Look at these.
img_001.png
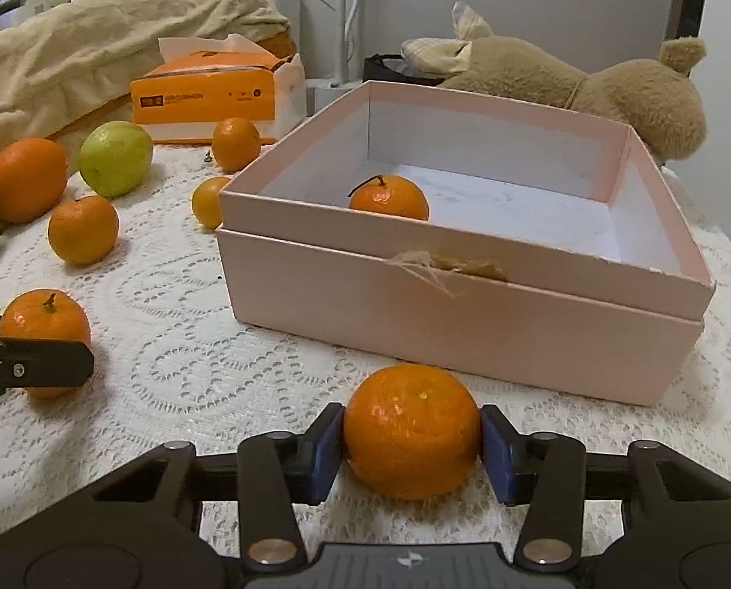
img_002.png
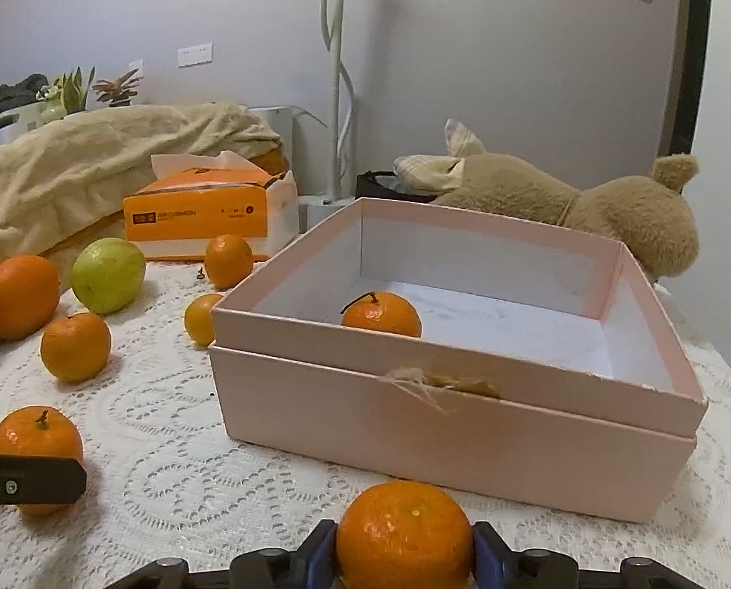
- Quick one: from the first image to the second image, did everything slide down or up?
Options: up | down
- down
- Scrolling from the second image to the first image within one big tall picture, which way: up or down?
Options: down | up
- down
